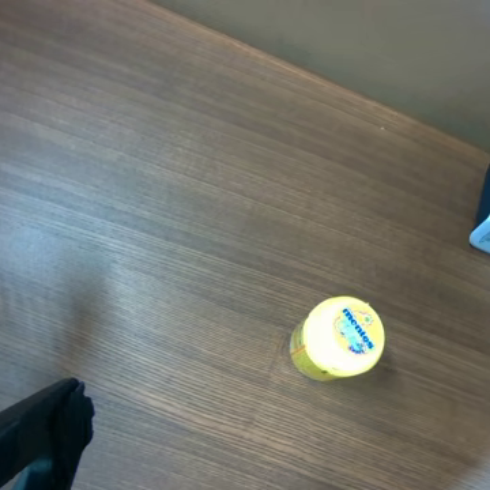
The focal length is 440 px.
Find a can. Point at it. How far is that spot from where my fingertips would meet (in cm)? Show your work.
Where the fingertips would meet: pixel (306, 402), depth ≈ 9.5 cm
Can: pixel (339, 338), depth ≈ 30.1 cm
Ahead = object depth − fingertip depth = 30.1 − 9.5 = 20.6 cm
Right of the fingertips ≈ 2.0 cm
Down from the fingertips ≈ 2.9 cm
Straight-line distance = √(ahead² + right² + down²) = √(20.6² + 2.0² + 2.9²) = 20.9 cm
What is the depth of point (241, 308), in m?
0.396
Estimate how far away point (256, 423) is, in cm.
36.6
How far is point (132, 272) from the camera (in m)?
0.387
